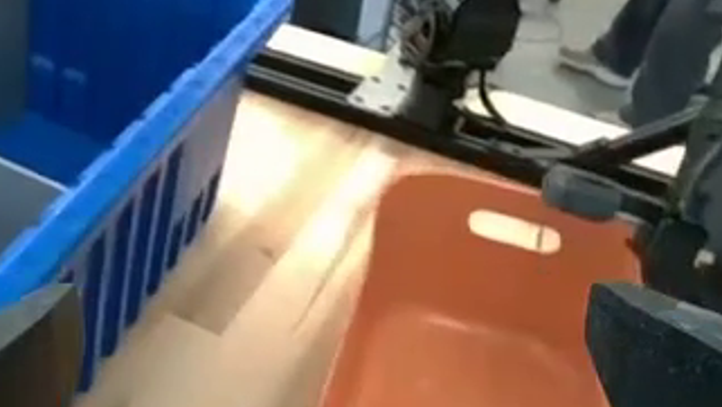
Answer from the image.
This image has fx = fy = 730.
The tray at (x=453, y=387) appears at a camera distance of 512 millimeters.
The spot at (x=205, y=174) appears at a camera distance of 505 millimeters.
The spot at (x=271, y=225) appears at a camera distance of 606 millimeters.
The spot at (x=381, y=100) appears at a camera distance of 773 millimeters.
